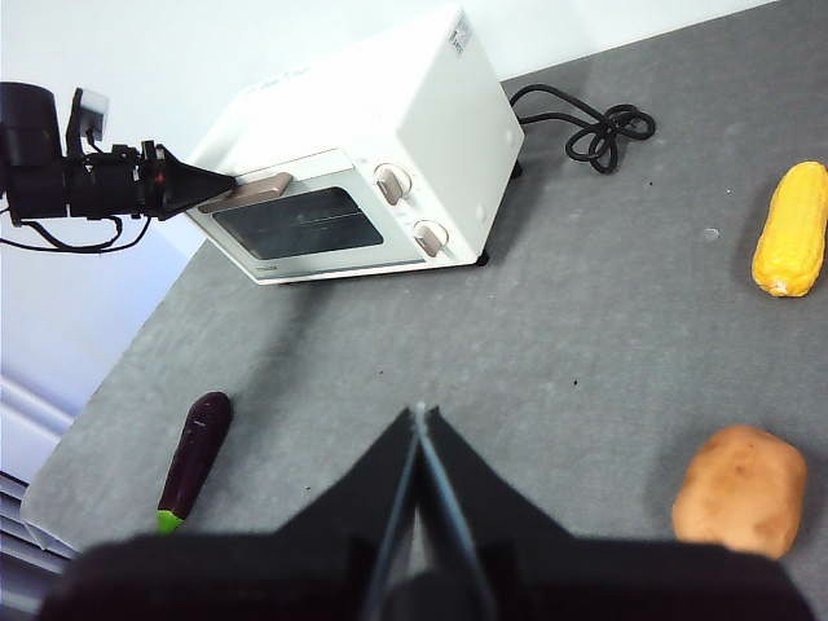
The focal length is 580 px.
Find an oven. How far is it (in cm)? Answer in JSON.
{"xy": [375, 155], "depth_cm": 52.7}
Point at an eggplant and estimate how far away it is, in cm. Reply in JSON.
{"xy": [196, 446], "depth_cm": 65.3}
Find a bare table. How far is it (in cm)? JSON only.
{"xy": [569, 335], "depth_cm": 52.5}
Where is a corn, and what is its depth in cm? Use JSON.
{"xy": [791, 230], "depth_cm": 43.7}
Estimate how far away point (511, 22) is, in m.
0.809
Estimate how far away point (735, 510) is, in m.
0.327
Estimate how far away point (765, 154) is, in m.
0.541
